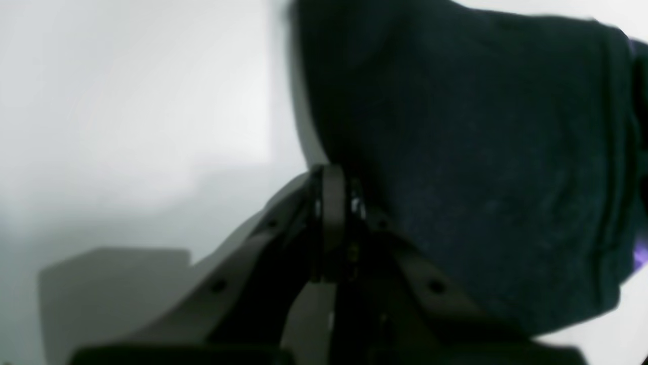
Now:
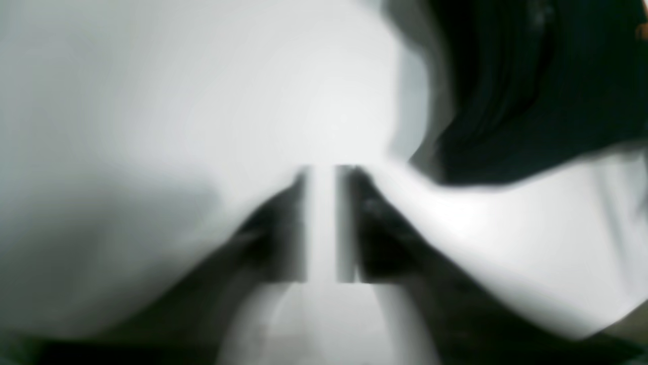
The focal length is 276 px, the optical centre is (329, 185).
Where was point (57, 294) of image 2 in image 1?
out of view
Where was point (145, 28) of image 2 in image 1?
out of view
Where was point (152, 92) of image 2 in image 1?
out of view
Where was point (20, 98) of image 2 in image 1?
out of view
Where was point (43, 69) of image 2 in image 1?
out of view
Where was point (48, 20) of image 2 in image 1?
out of view
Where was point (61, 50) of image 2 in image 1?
out of view
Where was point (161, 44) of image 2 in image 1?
out of view
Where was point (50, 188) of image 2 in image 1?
out of view
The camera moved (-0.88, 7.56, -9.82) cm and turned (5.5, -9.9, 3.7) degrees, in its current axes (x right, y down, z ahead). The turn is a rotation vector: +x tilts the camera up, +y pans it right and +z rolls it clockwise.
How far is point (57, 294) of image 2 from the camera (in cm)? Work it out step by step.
Match in image 1: out of view, so can't triangulate
Estimated depth: about 15.8 cm
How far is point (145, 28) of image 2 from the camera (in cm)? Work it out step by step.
Match in image 1: out of view, so can't triangulate
Estimated depth: about 18.0 cm
